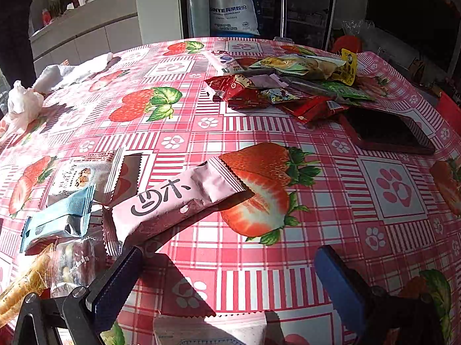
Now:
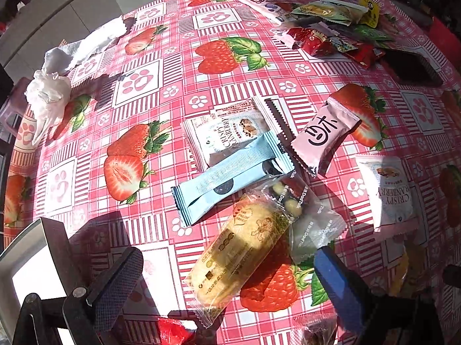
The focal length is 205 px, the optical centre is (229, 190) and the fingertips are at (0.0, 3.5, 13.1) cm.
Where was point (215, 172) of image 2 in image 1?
[43, 213]
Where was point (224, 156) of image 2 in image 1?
[55, 201]
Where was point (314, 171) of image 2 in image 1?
[121, 248]
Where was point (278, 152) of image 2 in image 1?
[86, 211]
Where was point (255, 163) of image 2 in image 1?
[61, 214]
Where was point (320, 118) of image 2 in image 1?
[170, 182]
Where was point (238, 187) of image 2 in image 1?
[45, 233]
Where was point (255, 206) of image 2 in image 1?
[41, 257]
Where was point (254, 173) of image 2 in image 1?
[57, 225]
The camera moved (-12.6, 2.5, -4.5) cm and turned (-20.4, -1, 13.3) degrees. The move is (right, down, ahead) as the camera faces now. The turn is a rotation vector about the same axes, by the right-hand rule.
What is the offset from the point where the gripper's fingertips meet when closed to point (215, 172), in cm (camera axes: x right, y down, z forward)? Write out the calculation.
In image 1: (43, 213)
Lens distortion: too large to triangulate
Estimated depth ≈ 16.2 cm
Right of the camera = (x - centre x) · depth / focal length = (215 - 229) · 16.2 / 205 = -1.1 cm
Down from the camera = (y - centre y) · depth / focal length = (172 - 190) · 16.2 / 205 = -1.4 cm
From the fingertips = (right, down, depth) - fingertips = (-1.1, -1.4, 16.2) - (0.0, 3.5, 13.1) = (-1.1, -4.9, 3.1) cm
Between the fingers? no
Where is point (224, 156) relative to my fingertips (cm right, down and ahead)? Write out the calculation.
In image 1: (55, 201)
Lens distortion: too large to triangulate
Estimated depth ≈ 16.3 cm
Right of the camera = (x - centre x) · depth / focal length = (224 - 229) · 16.3 / 205 = -0.4 cm
Down from the camera = (y - centre y) · depth / focal length = (156 - 190) · 16.3 / 205 = -2.7 cm
From the fingertips = (right, down, depth) - fingertips = (-0.4, -2.7, 16.3) - (0.0, 3.5, 13.1) = (-0.4, -6.2, 3.2) cm
Between the fingers? no
